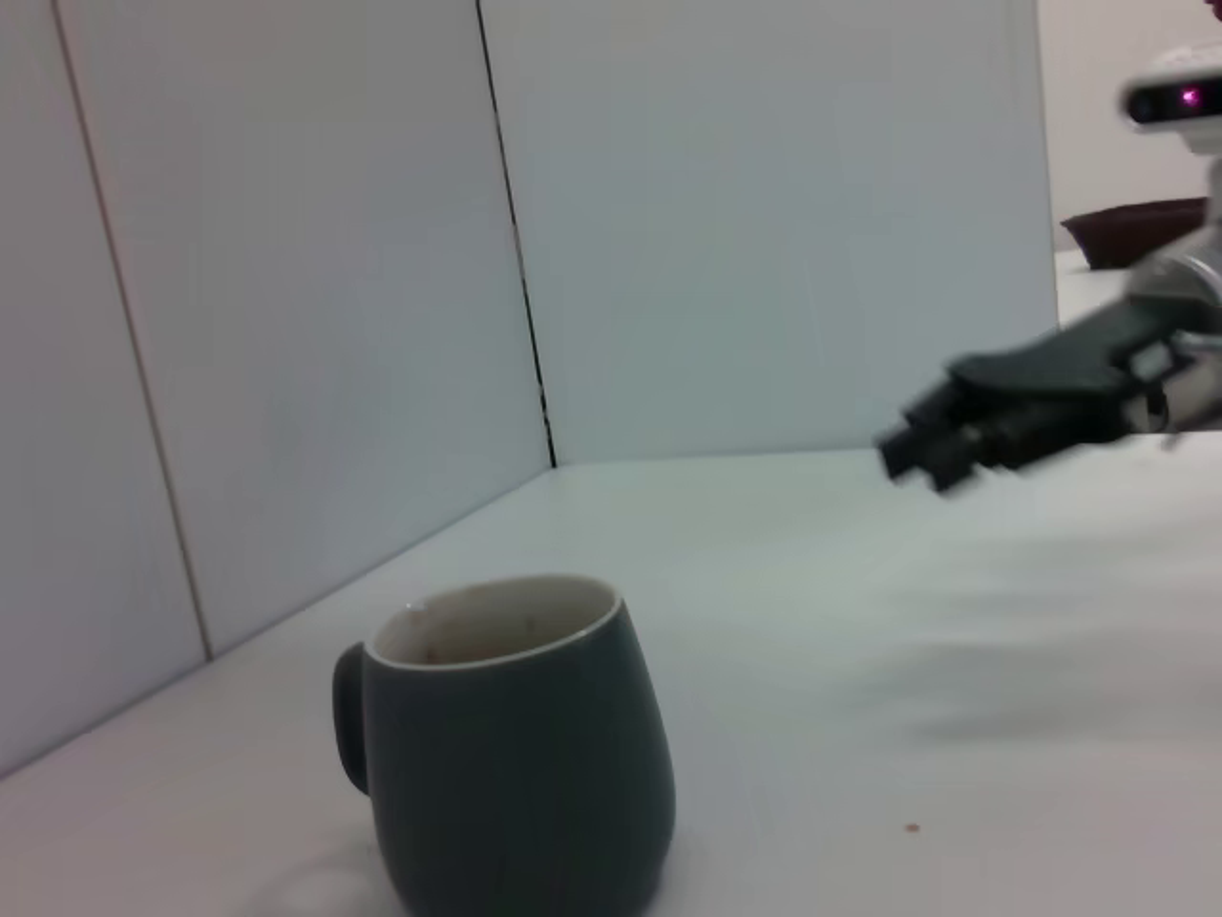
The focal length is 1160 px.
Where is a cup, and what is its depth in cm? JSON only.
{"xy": [503, 740], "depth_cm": 31.7}
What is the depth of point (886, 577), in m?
0.593
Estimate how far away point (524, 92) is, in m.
0.904
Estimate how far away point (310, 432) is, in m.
0.703
